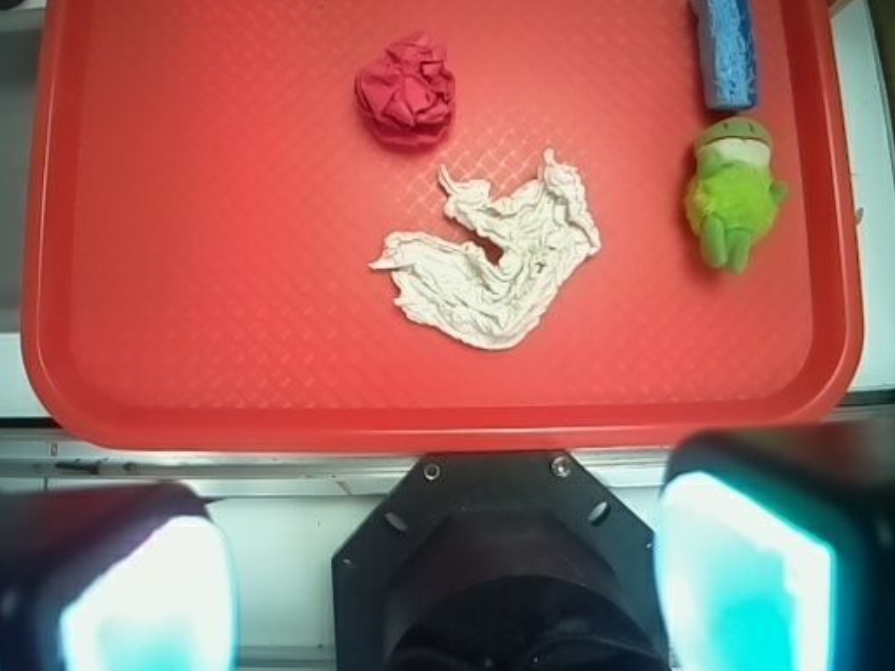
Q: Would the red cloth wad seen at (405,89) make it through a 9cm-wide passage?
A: yes
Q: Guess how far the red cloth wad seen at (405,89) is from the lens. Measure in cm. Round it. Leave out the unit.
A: 30
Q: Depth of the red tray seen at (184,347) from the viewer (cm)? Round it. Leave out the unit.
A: 31
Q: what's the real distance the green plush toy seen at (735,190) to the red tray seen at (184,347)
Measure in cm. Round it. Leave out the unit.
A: 30
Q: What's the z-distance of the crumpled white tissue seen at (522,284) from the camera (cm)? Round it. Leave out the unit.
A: 31
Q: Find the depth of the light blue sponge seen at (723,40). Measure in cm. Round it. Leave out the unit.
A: 31
